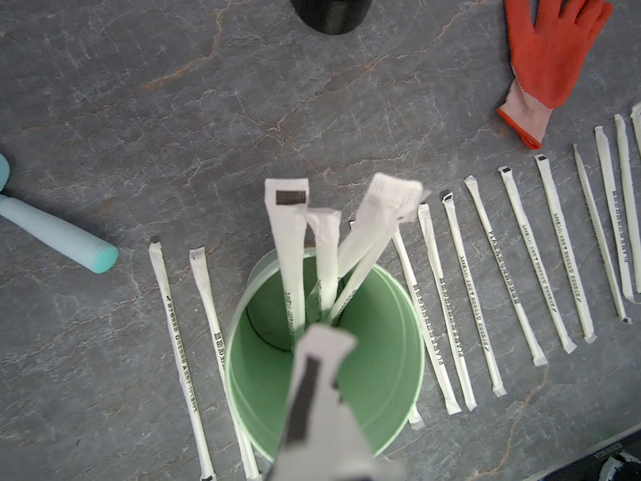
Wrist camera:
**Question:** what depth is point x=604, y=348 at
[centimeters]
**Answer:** That's 37.3 cm.

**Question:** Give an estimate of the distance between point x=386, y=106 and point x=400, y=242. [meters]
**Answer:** Looks like 0.146 m.

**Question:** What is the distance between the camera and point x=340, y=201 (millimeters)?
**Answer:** 300 mm, roughly.

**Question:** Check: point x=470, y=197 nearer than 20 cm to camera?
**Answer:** nope

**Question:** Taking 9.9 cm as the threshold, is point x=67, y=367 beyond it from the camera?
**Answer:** yep

